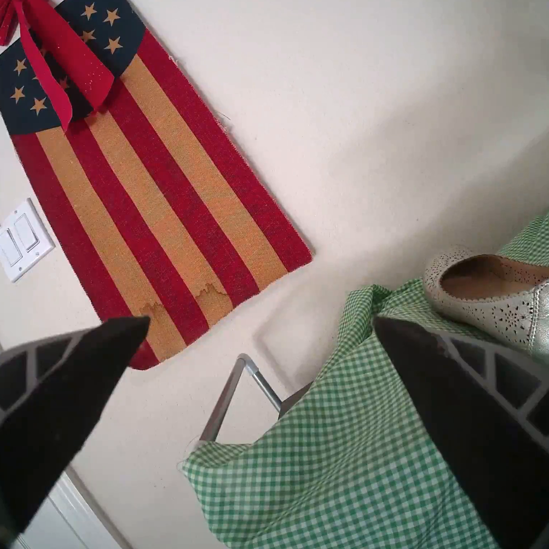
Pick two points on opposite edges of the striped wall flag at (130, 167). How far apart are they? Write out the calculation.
Actual size ~ 33.2 cm
Edge pixels: (50, 223), (210, 112)
Size in pixels = sqrt((210 - 50)**2 + (223 - 112)**2) = 195 px
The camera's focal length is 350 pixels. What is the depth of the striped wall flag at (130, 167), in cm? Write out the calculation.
Distance = focal length * actual size / size in pixels = 350 * 33.2 / 195 = 59.6 cm
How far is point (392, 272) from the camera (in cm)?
51.1
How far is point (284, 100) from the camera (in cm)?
56.0
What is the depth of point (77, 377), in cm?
8.2
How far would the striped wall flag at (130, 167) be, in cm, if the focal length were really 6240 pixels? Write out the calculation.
Distance = focal length * actual size / size in pixels = 6240 * 33.2 / 195 = 1062.4 cm
